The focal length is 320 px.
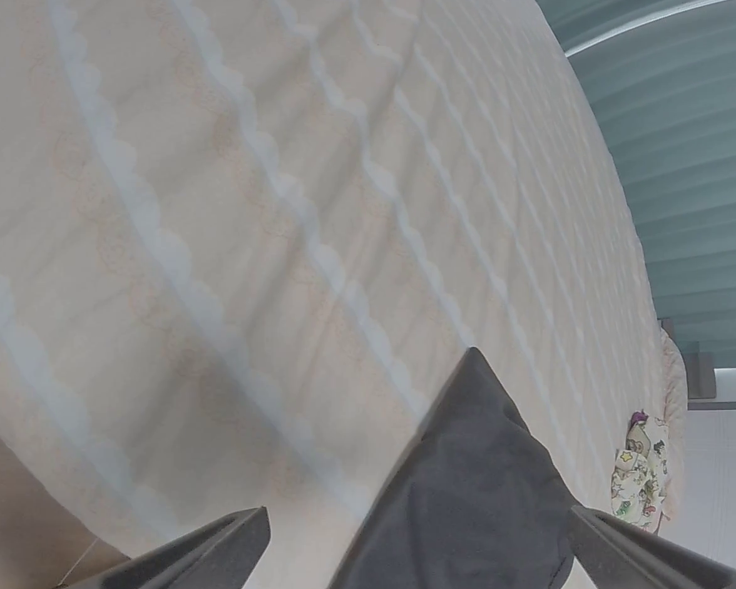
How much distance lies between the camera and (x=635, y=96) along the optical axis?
3.299 feet

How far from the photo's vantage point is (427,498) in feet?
0.589

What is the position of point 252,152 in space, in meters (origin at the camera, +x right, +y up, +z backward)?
(-0.065, 0.080, -0.177)

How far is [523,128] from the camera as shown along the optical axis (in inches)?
16.82

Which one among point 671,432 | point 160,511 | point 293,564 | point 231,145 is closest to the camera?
point 160,511

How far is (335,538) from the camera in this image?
15.1 centimetres

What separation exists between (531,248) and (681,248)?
1.503 m

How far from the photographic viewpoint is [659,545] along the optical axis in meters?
0.038

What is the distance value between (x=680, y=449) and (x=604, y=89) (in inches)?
58.43

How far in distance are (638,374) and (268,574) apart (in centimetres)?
96.1

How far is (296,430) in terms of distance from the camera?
157mm

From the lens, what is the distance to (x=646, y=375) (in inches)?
29.18

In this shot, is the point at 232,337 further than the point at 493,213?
No

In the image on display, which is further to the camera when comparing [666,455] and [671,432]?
[671,432]

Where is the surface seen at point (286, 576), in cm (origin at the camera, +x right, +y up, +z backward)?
(-4.9, -14.5, -13.1)

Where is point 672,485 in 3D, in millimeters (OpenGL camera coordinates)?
(1097, -648, -719)

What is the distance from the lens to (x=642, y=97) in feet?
3.238

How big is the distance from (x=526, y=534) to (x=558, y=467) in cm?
13.5

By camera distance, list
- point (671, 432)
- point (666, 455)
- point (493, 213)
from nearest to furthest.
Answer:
point (493, 213) → point (666, 455) → point (671, 432)

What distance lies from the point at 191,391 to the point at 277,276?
71 mm

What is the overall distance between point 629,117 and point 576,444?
4.826 ft

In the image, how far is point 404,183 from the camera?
0.804ft

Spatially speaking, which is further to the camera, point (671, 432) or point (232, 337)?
point (671, 432)
